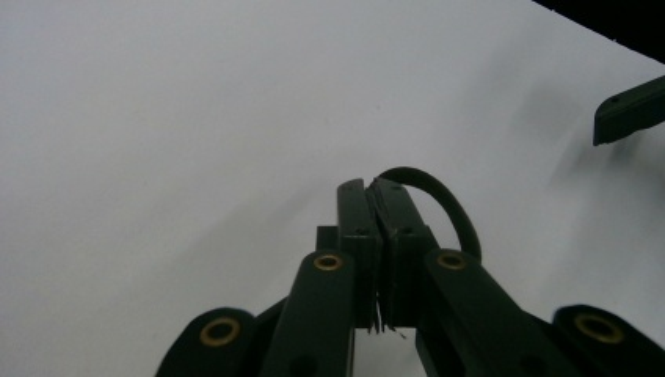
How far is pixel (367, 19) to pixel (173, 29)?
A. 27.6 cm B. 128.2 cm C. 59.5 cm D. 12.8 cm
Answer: D
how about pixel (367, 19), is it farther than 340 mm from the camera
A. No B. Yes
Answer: A
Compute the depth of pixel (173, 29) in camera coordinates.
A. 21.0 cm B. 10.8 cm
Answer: A
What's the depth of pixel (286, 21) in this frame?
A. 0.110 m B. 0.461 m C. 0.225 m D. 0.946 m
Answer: C
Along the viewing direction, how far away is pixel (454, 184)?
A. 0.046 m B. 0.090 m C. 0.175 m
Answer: C
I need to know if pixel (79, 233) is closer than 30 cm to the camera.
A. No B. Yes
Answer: B
